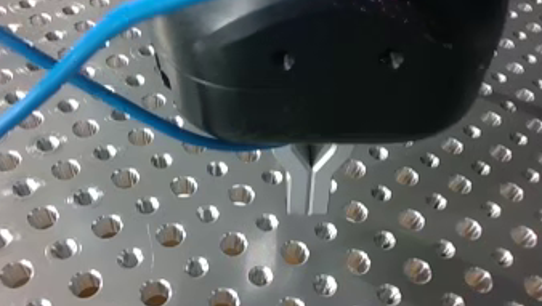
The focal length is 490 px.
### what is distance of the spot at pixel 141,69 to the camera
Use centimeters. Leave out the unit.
20.3

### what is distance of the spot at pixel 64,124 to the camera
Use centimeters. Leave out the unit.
17.8

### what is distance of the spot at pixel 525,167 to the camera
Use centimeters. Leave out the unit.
19.4

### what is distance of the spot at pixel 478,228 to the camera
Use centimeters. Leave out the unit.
17.3

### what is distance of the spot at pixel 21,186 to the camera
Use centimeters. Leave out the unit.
16.0

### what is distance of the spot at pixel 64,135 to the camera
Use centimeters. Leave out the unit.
17.5

